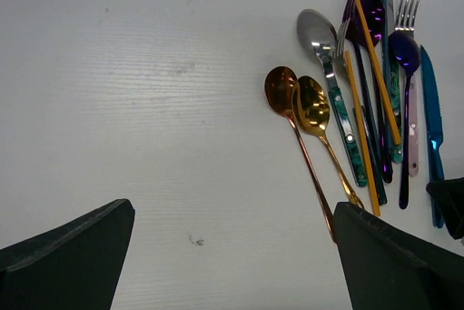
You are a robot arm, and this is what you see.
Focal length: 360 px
### Moving a pointer rightward across the image, is the dark blue spoon at (404, 48) reached after the copper spoon at (281, 85)?
yes

### Suppose the teal handle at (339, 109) was the goal and the gripper had been traveling to the right as the camera sees it. Has it stopped short or overshot?
stopped short

### Which of the dark blue spoon at (404, 48) or the teal handle sits with a smaller gap to the image's upper border?
the dark blue spoon

### If a tool sweeps the dark blue spoon at (404, 48) rightward in the camera image, does the dark blue spoon at (404, 48) get closer to the copper spoon at (281, 85)?
no

### From the camera's view, does the teal handle add to the count of things on the gripper's left side?
no

